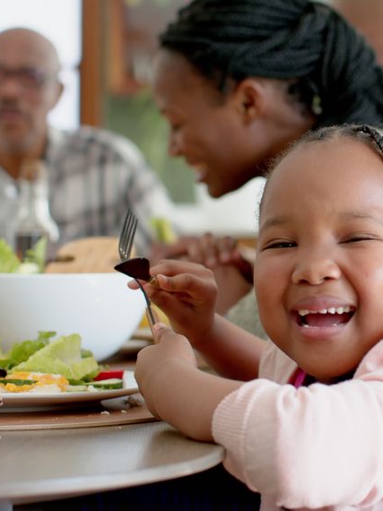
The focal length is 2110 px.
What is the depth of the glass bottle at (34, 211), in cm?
255.5
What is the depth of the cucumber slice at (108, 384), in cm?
162.4
